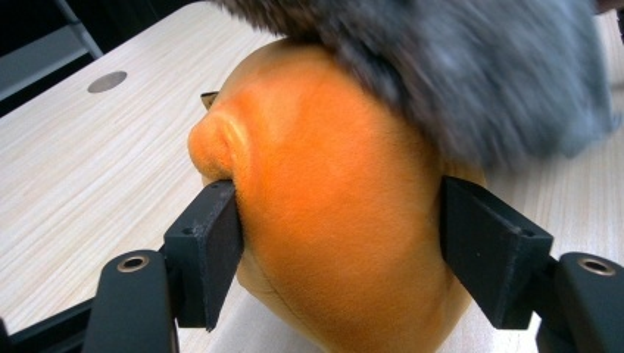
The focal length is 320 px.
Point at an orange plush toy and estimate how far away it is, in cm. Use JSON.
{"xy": [334, 168], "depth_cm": 7.9}
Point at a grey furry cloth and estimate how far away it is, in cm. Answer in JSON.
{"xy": [484, 68], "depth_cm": 6.7}
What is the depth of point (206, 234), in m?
0.07
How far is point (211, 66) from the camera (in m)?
0.37
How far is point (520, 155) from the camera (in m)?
0.07
